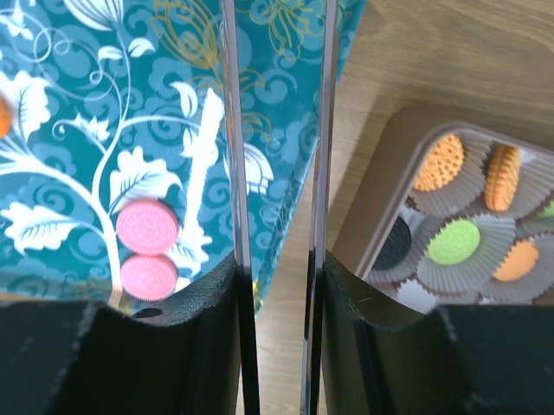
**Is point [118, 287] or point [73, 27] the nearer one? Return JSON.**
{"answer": "point [73, 27]"}

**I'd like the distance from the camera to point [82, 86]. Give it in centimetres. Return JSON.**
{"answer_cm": 20.5}

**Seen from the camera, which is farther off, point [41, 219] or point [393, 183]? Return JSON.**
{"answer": "point [41, 219]"}

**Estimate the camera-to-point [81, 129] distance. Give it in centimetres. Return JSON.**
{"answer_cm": 21.8}

